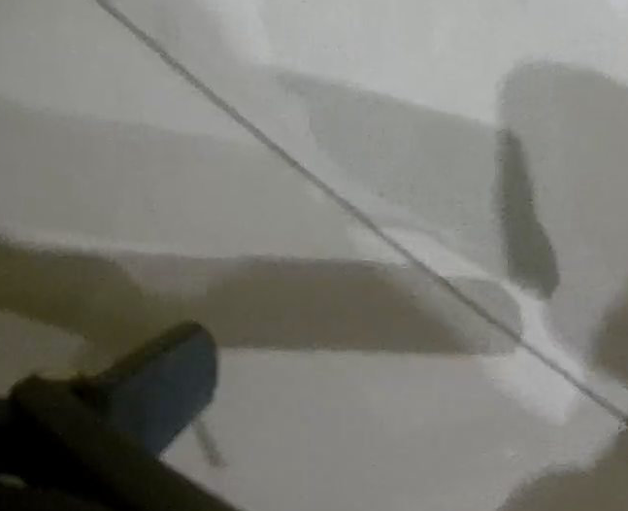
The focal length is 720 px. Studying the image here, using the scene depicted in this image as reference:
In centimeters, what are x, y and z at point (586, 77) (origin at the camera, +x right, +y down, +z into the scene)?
(8.3, -5.4, 20.4)

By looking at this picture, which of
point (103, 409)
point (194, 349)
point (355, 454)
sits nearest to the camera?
point (103, 409)

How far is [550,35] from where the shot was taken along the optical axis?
0.677 ft

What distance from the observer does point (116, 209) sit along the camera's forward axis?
188 millimetres

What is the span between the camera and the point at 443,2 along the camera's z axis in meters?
0.206

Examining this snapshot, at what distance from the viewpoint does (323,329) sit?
18.5 centimetres

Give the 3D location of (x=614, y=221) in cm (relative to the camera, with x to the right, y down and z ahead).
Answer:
(8.6, -0.8, 19.5)

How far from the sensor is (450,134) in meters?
0.198

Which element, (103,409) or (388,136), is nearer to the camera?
(103,409)

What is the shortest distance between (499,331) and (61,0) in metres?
0.159

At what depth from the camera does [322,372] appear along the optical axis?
183mm

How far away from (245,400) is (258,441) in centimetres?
1.1

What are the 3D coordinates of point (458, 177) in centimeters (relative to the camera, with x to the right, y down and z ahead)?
(4.0, -2.1, 19.5)

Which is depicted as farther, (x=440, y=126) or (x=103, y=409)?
(x=440, y=126)

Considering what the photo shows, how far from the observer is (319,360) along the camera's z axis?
7.23 inches

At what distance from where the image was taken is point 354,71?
200mm

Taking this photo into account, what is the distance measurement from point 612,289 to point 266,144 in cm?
10.5

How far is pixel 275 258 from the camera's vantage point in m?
0.188

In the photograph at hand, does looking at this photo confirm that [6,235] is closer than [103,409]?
No

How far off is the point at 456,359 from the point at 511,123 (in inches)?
2.74

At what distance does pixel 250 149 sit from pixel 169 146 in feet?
0.074

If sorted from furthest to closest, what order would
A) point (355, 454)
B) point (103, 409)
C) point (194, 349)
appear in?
point (355, 454) → point (194, 349) → point (103, 409)
